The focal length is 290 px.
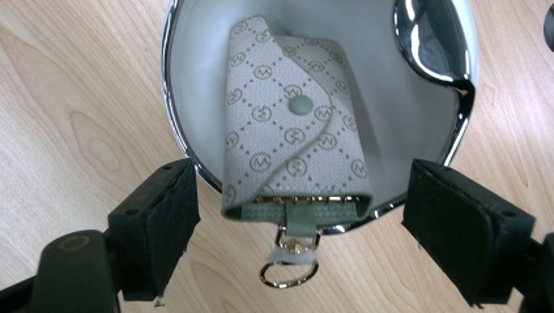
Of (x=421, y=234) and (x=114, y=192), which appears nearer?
(x=421, y=234)

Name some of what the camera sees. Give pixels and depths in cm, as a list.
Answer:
- white dish (188, 78): 13.4 cm
- key pouch (292, 131): 11.9 cm

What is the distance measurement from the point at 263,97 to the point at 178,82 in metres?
0.038

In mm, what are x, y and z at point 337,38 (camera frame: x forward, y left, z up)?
(159, -34, 66)

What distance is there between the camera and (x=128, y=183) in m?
0.186

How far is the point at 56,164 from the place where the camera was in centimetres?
17.5

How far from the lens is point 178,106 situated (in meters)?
0.125

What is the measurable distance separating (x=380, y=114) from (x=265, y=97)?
0.066 metres

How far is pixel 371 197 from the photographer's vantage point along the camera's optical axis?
0.383 ft

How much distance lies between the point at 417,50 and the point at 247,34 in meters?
0.087

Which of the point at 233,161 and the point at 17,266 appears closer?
the point at 233,161

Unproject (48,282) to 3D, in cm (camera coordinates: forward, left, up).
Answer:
(5.1, 4.1, -2.3)

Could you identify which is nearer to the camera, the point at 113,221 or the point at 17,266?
the point at 113,221

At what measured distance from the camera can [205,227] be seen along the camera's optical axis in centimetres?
20.1

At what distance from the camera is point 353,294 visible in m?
0.236

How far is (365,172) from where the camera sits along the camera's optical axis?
4.72 inches

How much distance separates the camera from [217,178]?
0.127 m

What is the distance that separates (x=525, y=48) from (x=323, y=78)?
9.10 inches
